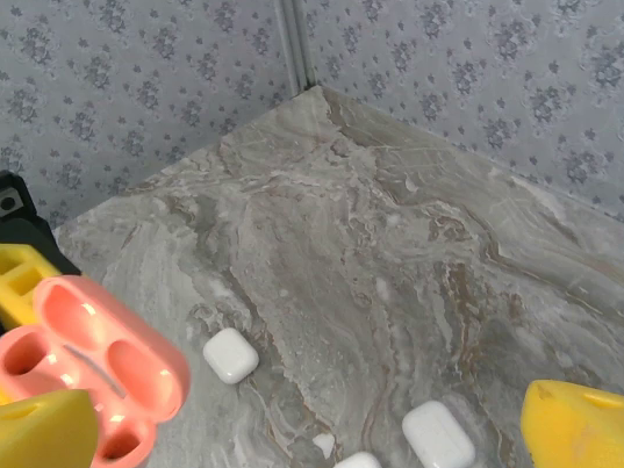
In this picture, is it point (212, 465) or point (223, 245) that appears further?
point (223, 245)

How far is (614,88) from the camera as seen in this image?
47.4 cm

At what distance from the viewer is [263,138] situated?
77.2cm

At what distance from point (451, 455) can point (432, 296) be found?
17.4cm

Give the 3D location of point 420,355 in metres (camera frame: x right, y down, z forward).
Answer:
(0.107, 0.121, 0.449)

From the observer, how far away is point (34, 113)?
0.655 meters

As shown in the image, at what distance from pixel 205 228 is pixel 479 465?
43.8 centimetres

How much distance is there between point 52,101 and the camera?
2.175ft

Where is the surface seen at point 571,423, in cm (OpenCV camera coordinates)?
(4.5, 3.3, 8.0)

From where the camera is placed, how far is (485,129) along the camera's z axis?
2.089 ft

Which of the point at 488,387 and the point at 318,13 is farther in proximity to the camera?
the point at 318,13

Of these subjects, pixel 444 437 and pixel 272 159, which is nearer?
pixel 444 437

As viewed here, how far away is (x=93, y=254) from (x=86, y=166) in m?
0.188

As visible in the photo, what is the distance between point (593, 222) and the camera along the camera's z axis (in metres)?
0.533

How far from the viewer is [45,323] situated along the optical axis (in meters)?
0.143

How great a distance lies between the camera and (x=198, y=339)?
0.505 metres

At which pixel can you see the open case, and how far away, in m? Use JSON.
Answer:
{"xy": [93, 379], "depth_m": 0.139}

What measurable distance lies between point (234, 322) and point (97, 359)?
380 mm
